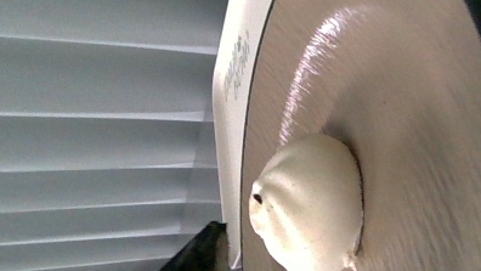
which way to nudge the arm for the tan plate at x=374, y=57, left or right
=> right
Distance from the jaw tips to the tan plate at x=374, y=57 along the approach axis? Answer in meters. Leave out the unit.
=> 0.08
